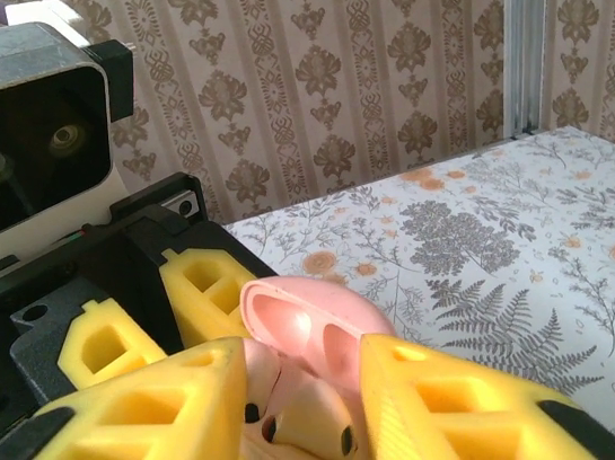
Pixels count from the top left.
What is the depth value of the lid located at (318, 318)? Tell me briefly. -> About 99 millimeters.
What left-right shift would put the TCP in line with the lid located at (318, 318)? Tell me briefly. -> About 3 millimeters to the right, I think.
For alignment with the lid located at (318, 318), how much vertical motion in the tool frame does the gripper need? Tell me briefly. -> You need 3 millimeters up.
